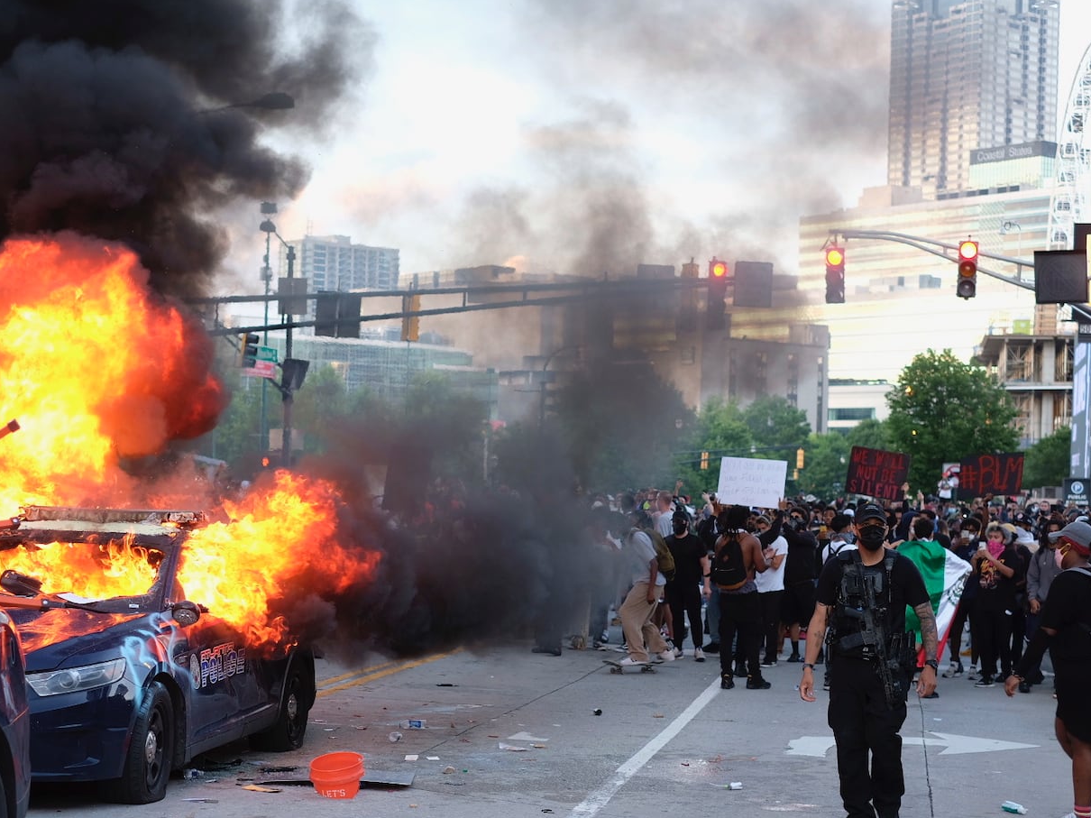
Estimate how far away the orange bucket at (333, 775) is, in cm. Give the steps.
Opposite edges: (309, 772), (364, 772)
Actual size ~ 31.7 cm
Apparent size = 364 - 309 = 55 px
Focal length ~ 1540 px
Distance from the camera = focal length * actual size / apparent size = 1540 * 31.7 / 55 = 887.6 cm
